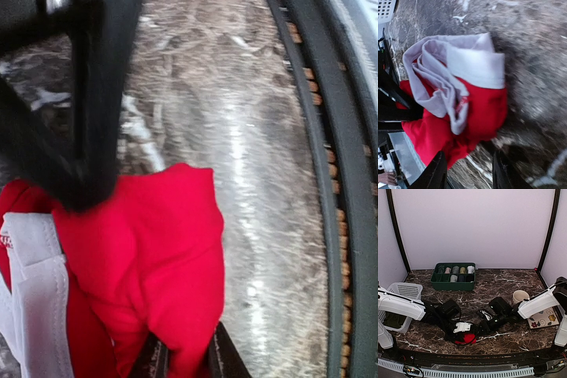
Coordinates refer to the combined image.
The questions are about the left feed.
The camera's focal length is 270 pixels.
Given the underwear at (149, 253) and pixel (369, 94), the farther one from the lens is pixel (369, 94).
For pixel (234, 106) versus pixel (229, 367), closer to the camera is pixel (229, 367).
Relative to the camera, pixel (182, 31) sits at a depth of 13.5 cm.
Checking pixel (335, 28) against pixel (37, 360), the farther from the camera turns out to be pixel (335, 28).
